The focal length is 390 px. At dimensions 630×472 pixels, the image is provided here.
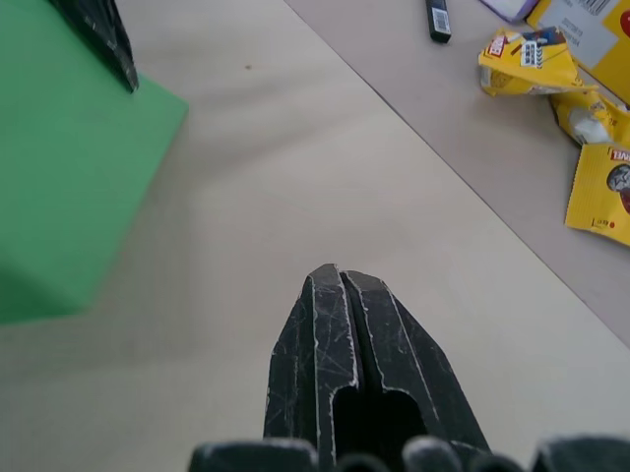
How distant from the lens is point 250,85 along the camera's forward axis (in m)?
0.22

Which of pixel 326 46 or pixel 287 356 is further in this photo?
pixel 326 46

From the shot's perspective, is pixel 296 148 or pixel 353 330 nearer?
pixel 353 330

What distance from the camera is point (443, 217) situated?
0.687 feet

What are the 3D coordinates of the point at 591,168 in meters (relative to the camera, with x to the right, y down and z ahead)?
(0.167, -0.039, 0.230)

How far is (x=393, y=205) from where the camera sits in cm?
20.5

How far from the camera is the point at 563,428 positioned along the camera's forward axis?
16.9 centimetres

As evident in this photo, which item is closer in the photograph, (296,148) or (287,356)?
(287,356)

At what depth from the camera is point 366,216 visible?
197 millimetres

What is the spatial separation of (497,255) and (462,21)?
212mm

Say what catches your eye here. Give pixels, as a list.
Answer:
- paper [68, 187]

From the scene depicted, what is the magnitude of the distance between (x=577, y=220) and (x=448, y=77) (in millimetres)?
129

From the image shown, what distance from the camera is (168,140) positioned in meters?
0.18

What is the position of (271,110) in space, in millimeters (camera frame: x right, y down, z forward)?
(-25, -69, 218)

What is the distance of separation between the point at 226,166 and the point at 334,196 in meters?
0.06

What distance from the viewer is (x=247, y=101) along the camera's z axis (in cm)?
21.7

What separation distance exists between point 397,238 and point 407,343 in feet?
0.43

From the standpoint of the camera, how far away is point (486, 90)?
0.26m
